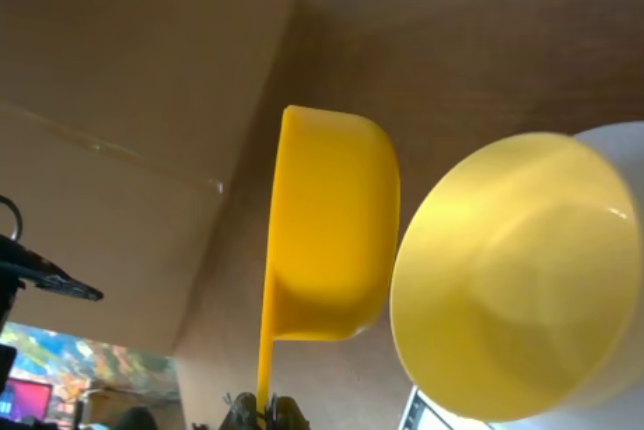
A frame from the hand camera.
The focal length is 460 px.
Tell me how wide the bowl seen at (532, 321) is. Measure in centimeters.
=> Close to 11.4cm.
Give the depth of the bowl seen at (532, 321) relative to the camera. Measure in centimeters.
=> Close to 21.0cm.
